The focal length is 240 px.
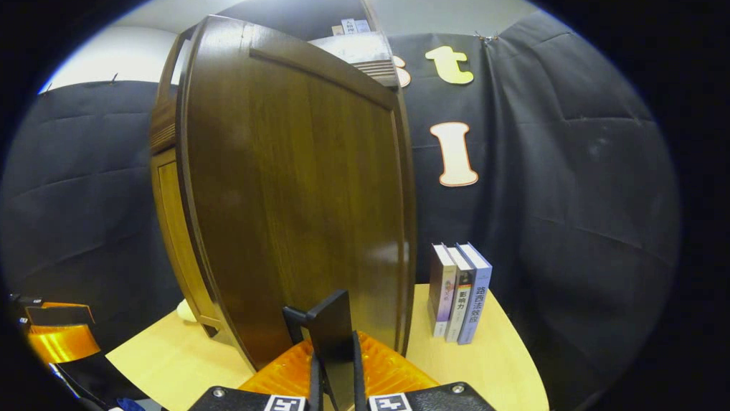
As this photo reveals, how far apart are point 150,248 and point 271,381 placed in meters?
1.354

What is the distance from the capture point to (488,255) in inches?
36.67

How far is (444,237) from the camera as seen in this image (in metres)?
0.984

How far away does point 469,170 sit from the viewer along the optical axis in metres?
0.925

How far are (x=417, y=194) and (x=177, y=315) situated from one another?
1133 millimetres

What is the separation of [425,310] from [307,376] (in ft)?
2.129

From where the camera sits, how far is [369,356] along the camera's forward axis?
0.098 meters

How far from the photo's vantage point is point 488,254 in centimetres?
93.1

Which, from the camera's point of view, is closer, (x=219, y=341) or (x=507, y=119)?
(x=219, y=341)

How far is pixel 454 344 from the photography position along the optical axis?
1.475ft

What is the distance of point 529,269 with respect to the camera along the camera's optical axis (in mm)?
638

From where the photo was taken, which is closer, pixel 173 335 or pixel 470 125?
pixel 173 335

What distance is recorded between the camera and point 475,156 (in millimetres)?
911

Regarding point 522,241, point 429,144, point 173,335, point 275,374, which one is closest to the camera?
point 275,374

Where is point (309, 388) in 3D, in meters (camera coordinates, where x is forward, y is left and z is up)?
(0.064, 0.020, -0.085)

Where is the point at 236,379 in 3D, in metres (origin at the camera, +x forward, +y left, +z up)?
(0.313, 0.281, -0.443)

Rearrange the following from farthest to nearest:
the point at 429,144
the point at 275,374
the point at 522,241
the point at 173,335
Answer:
1. the point at 429,144
2. the point at 522,241
3. the point at 173,335
4. the point at 275,374

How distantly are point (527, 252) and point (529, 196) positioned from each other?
0.226 metres

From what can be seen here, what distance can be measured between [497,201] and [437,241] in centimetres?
34.7

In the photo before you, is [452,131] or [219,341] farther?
[452,131]

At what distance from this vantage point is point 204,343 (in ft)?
1.377

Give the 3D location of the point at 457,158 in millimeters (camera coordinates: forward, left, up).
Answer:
(933, -405, 238)

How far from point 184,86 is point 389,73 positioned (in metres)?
0.299
